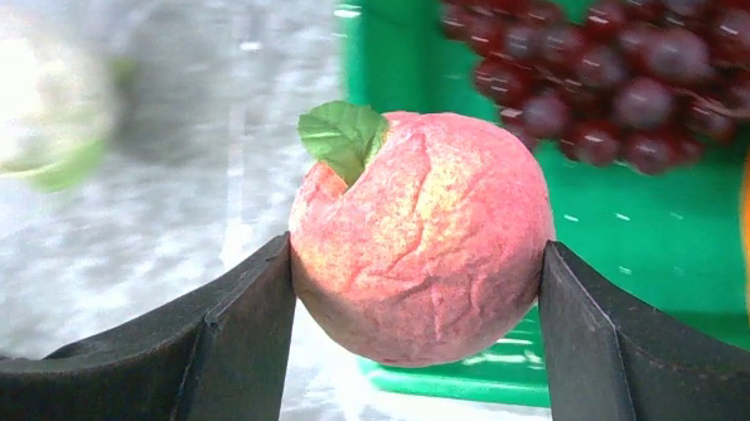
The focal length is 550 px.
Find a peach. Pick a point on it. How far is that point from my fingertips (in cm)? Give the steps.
Where the fingertips would meet: pixel (424, 250), depth ≈ 14.9 cm
Peach: pixel (419, 243), depth ≈ 12.1 cm
Forward = object depth − fingertip depth = 12.1 − 14.9 = -2.8 cm
Right of the fingertips ≈ 0.0 cm
Down from the fingertips ≈ -0.5 cm
Distance = √(forward² + right² + down²) = √((-2.8)² + 0.0² + (-0.5)²) = 2.8 cm
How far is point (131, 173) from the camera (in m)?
0.404
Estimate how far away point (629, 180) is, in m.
0.278
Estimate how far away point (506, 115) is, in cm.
26.1
